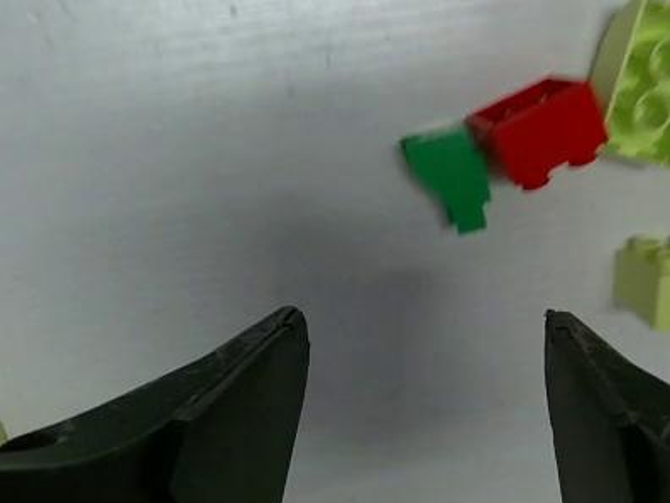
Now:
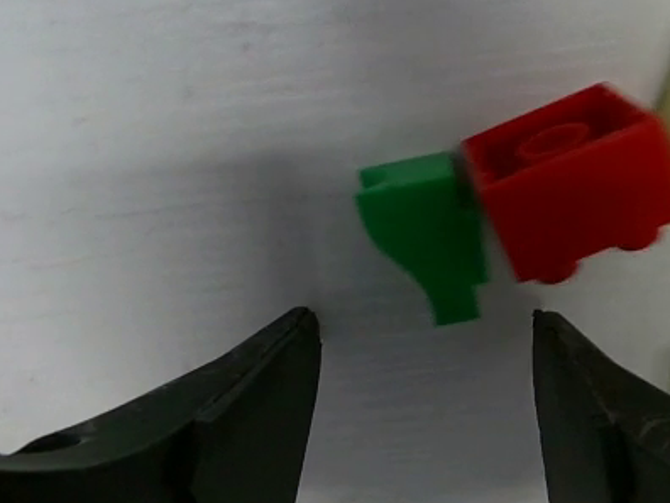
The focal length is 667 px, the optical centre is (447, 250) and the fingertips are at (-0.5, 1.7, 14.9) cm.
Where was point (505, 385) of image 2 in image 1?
[503, 289]
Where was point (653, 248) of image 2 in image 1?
[593, 166]
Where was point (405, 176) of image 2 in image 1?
[435, 134]
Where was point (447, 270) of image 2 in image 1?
[465, 194]
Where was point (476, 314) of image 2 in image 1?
[484, 225]
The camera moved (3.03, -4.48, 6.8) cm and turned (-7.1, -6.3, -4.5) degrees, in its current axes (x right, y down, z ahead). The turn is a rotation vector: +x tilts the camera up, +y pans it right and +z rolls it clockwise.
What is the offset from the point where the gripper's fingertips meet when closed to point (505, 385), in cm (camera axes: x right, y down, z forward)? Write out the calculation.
Same point in image 1: (503, 289)
Lens distortion: small
Without the rotation = (503, 289) rotated by (7.1, 6.3, 4.5) degrees = (578, 213)
Shift in y = 213 - 385 = -172 px
Pixels from centre = 213 - 250 = -37 px
Depth = (focal length * move down - pixels from centre * move ahead) / shift = (667 * (-4.48) - (-37) * 6.8) / (-172) = (-2988.16 - (-251.6)) / (-172) = -2736.56 / (-172) = 15.9 cm
Right of the camera = (x - centre x) * depth / focal length = (505 - 447) * 15.9 / 667 = 1.4 cm
Down from the camera = (y - centre y) * depth / focal length = (385 - 250) * 15.9 / 667 = 3.2 cm
From the fingertips = (right, down, depth) - fingertips = (1.4, 3.2, 15.9) - (-0.5, 1.7, 14.9) = (1.9, 1.5, 1.0) cm
If I closed now, would that point be between the fingertips? maybe
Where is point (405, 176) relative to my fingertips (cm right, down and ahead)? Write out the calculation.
Same point in image 1: (435, 134)
Lens distortion: small
Without the rotation = (435, 134) rotated by (7.1, 6.3, 4.5) degrees = (522, 48)
Shift in y = 48 - 176 = -128 px
Pixels from centre = 48 - 250 = -202 px
Depth = (focal length * move down - pixels from centre * move ahead) / shift = (667 * (-4.48) - (-202) * 6.8) / (-128) = (-2988.16 - (-1373.6)) / (-128) = -1614.56 / (-128) = 12.6 cm
Right of the camera = (x - centre x) * depth / focal length = (405 - 447) * 12.6 / 667 = -0.8 cm
Down from the camera = (y - centre y) * depth / focal length = (176 - 250) * 12.6 / 667 = -1.4 cm
From the fingertips = (right, down, depth) - fingertips = (-0.8, -1.4, 12.6) - (-0.5, 1.7, 14.9) = (-0.3, -3.1, -2.3) cm
If I closed now, would that point be between the fingertips? no
